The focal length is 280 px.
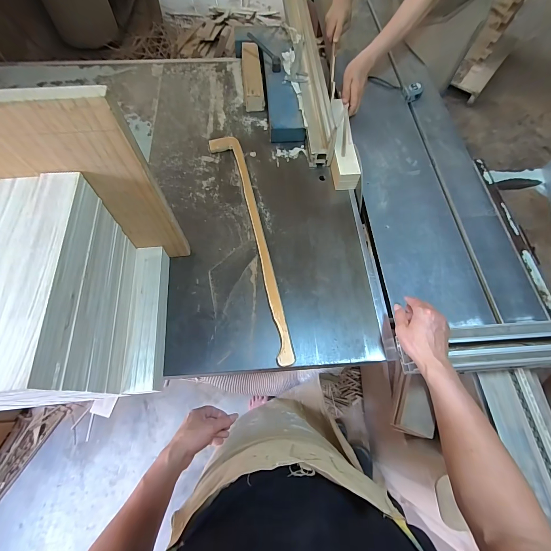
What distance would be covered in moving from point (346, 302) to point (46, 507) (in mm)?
1605

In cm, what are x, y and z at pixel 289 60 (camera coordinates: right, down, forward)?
(4.9, -74.7, 96.8)

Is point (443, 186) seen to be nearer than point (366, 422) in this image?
Yes

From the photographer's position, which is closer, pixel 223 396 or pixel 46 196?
pixel 46 196

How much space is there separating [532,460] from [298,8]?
5.175 feet

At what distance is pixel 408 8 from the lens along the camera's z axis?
30.95 inches

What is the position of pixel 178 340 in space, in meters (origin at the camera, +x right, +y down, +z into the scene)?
(-0.211, 0.142, 0.608)

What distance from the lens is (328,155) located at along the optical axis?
797 millimetres

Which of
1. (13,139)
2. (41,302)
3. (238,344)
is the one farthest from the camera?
(238,344)

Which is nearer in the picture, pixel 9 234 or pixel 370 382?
pixel 9 234

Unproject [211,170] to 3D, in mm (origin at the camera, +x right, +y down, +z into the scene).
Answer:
(-189, -311, 823)

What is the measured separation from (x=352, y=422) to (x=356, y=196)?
1116 mm

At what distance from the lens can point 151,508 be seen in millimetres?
408

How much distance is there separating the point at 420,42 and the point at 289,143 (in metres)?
0.725

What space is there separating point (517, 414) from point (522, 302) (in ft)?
0.837

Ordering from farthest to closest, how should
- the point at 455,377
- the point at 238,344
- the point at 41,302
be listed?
the point at 238,344, the point at 455,377, the point at 41,302

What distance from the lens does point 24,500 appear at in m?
1.213

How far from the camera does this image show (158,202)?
20.07 inches

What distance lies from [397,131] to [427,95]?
22.0 cm

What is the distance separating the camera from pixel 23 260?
0.361 m

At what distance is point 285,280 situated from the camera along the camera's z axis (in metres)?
0.669

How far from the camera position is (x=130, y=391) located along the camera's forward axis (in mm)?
516

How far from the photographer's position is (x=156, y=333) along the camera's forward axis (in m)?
0.563
